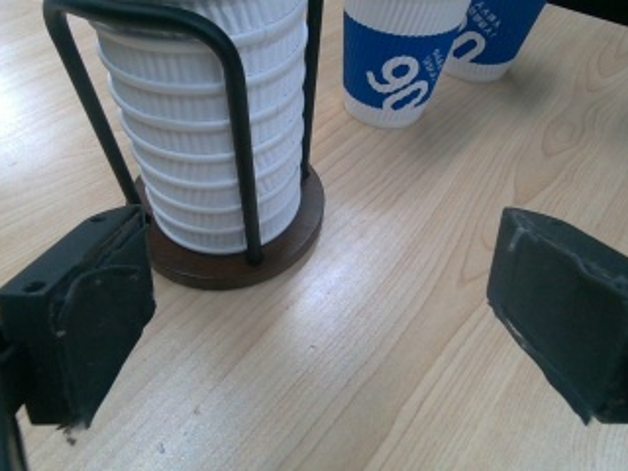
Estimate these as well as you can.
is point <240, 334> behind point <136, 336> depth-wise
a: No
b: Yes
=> b
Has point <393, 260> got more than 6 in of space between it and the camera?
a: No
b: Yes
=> b
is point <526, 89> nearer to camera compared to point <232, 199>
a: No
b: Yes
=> a
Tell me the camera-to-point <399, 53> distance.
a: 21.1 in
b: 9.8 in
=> b
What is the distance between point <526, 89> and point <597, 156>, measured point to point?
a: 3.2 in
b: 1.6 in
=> a
